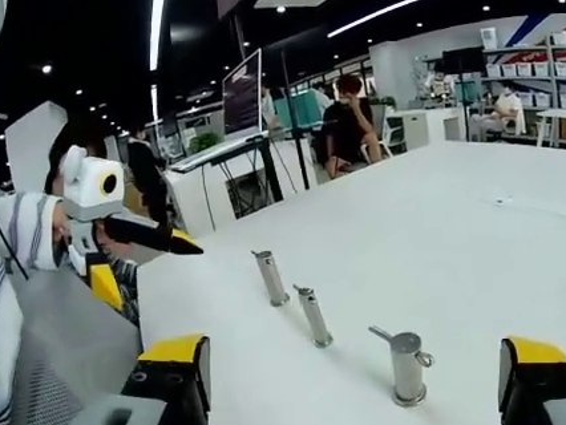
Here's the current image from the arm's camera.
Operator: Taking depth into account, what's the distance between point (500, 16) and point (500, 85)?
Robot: 147.8 centimetres
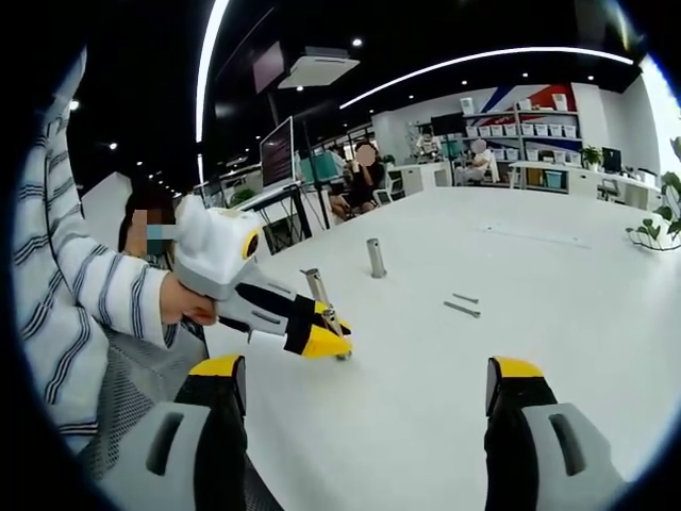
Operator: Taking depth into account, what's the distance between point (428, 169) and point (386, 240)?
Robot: 329.0 centimetres
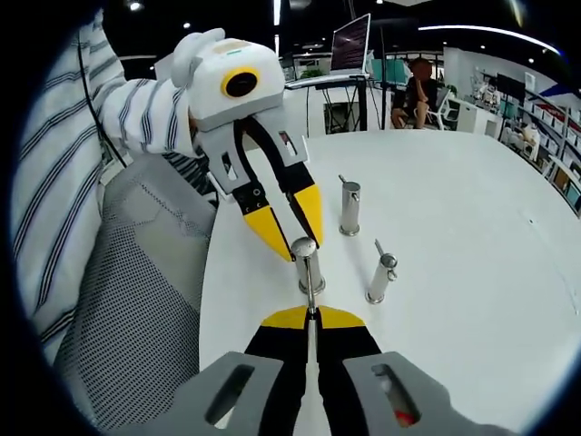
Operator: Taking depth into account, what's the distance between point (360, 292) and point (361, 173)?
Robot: 22.8 centimetres
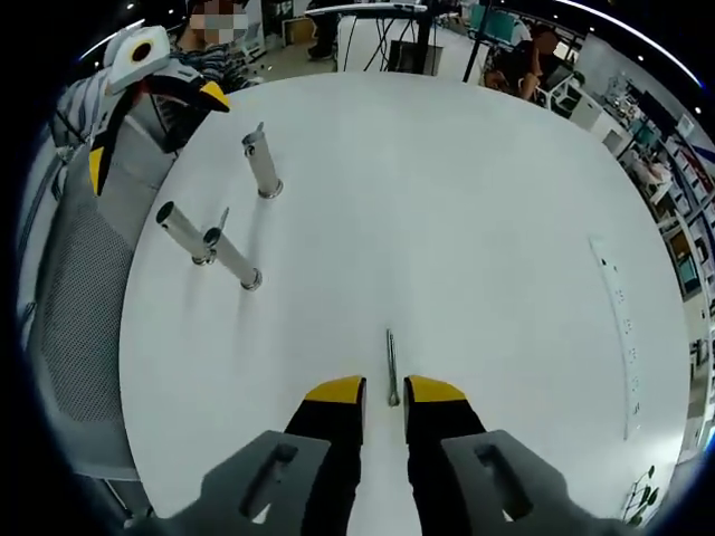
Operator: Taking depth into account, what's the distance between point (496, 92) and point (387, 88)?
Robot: 31.1 centimetres
